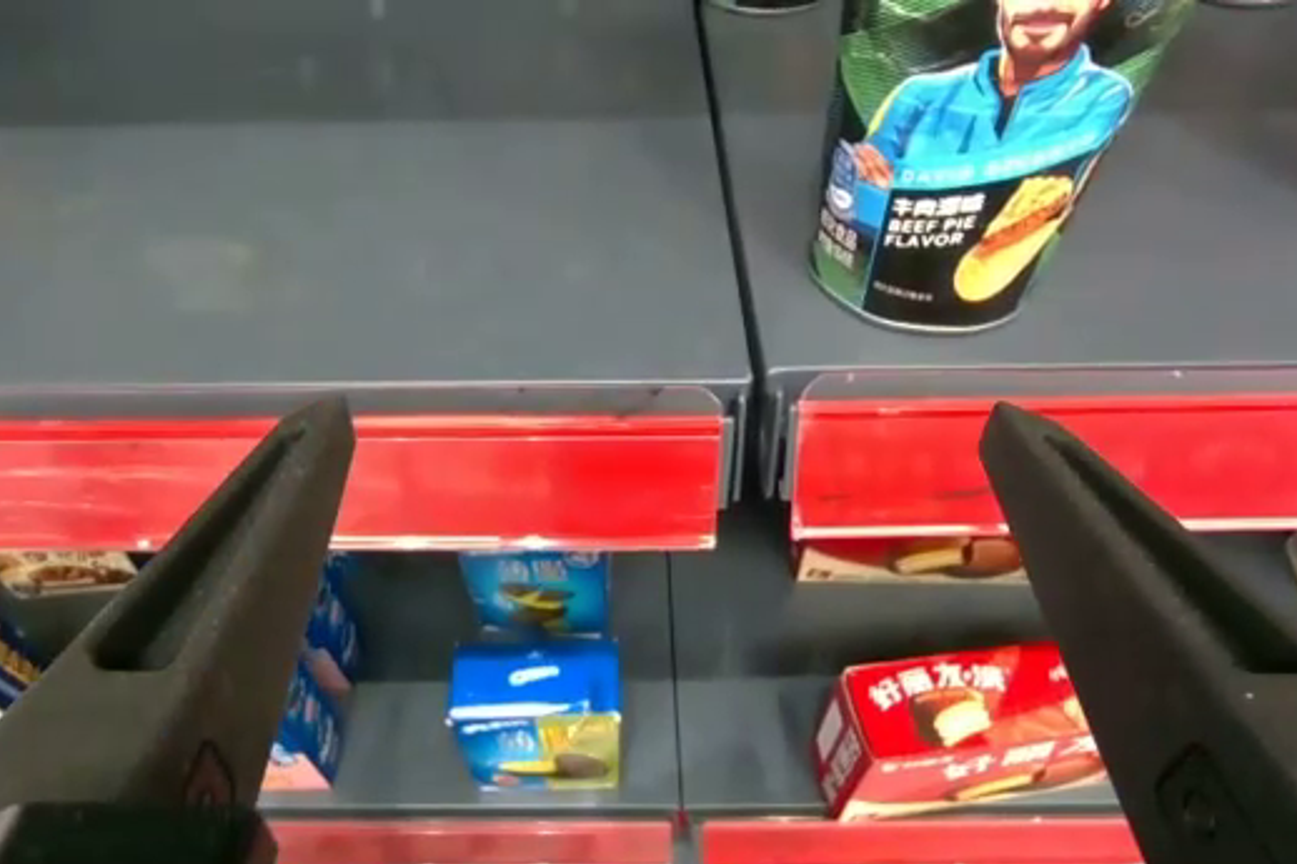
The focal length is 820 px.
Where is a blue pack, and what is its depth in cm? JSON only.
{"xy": [537, 692], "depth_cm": 46.5}
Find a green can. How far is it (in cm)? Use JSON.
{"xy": [987, 86], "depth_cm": 18.5}
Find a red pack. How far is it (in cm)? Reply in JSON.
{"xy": [950, 727], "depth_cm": 46.7}
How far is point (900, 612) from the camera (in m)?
0.62
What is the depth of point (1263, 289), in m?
0.24
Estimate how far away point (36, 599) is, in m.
0.65
